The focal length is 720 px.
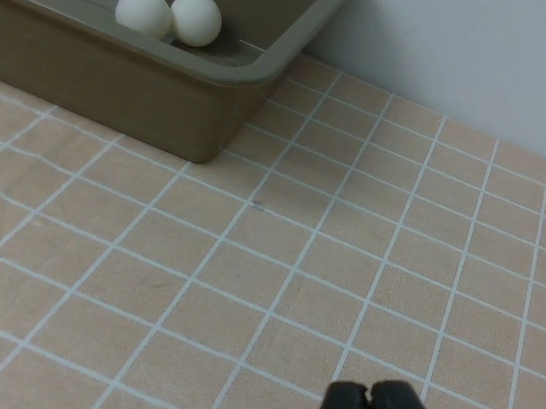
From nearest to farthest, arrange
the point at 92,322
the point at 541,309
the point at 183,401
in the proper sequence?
1. the point at 183,401
2. the point at 92,322
3. the point at 541,309

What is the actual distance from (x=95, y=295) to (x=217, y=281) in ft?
0.218

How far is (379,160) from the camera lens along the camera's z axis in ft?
1.782

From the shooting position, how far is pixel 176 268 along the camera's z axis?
0.419 metres

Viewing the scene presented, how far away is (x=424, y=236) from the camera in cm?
48.7

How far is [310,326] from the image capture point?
405 millimetres

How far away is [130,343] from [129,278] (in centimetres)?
4.5

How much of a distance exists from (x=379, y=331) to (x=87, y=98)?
0.239m

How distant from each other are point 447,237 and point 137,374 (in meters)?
0.236

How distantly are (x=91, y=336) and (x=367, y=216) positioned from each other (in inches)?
8.00

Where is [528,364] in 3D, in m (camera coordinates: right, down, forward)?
(0.153, 0.096, 0.416)

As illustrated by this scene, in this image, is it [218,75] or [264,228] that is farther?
[264,228]

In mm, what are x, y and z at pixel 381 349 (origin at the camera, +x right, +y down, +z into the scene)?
(62, 83, 404)

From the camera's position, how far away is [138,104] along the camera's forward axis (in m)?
0.465

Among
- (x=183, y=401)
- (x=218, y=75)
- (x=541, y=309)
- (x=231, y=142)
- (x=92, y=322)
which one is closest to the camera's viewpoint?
(x=183, y=401)

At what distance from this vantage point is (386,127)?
57.8 centimetres

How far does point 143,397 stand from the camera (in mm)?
352

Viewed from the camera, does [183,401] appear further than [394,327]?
No

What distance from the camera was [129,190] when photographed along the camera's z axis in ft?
1.508

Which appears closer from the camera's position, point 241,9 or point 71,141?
point 71,141

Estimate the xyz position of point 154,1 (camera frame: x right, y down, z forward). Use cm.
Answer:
(-8.7, -15.1, 56.1)

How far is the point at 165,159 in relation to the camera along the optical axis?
489 mm

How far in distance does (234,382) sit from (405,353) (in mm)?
103
